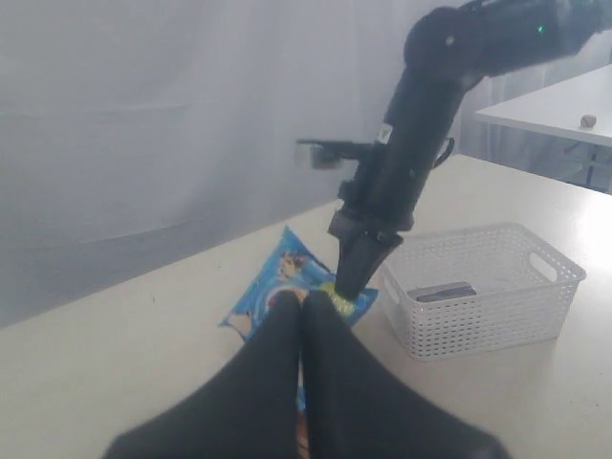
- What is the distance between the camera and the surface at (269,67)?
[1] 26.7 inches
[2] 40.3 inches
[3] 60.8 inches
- [2] 40.3 inches
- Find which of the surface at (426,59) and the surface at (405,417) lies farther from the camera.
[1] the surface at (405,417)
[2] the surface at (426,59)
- [2] the surface at (426,59)
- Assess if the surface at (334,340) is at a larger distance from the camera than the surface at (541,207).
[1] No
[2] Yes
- [1] No
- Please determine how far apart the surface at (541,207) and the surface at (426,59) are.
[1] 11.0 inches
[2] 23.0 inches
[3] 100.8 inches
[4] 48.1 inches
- [2] 23.0 inches
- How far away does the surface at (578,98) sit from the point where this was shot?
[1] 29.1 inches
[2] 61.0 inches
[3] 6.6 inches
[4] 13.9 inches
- [2] 61.0 inches
